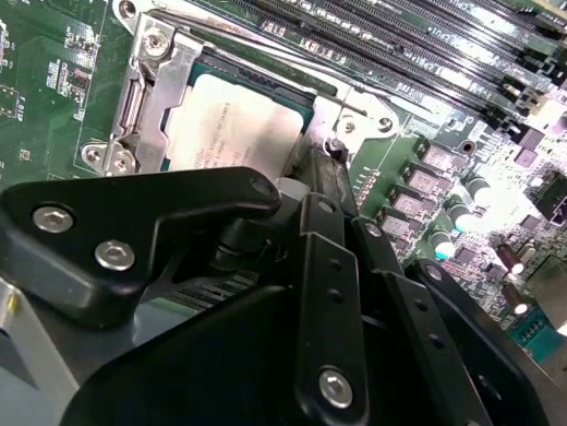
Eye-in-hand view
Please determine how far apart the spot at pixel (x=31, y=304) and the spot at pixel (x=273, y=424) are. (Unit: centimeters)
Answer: Estimated: 4.4 cm.
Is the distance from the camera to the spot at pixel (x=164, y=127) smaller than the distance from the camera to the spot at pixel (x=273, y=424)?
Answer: no
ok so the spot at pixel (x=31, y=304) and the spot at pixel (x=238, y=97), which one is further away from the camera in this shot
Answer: The spot at pixel (x=238, y=97) is further.
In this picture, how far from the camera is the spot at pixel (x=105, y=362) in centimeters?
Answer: It's roughly 6.9 cm from the lens.
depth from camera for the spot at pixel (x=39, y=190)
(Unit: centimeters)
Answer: Its depth is about 7.8 cm.
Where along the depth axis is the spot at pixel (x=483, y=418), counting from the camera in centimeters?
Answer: The depth is 7.2 cm.
